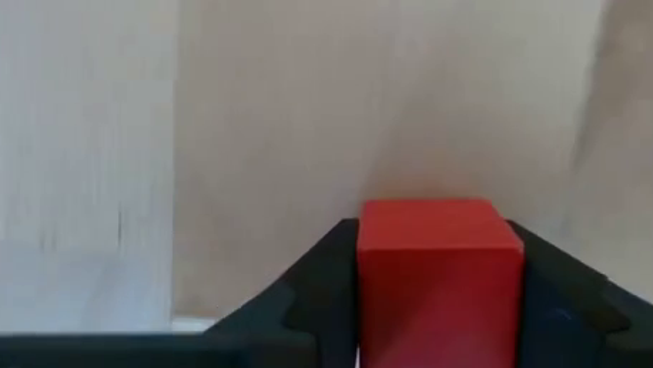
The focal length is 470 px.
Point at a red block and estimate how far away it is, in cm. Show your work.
Pixel: (439, 248)
Opposite edges: (360, 297), (519, 297)
Apparent span = 519 - 360 = 159 px
True span ~ 2.9 cm
Distance = focal length * true span / apparent span = 470 * 2.9 / 159 = 8.6 cm
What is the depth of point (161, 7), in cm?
10.2
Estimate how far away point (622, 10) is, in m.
0.106
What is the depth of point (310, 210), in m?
0.113
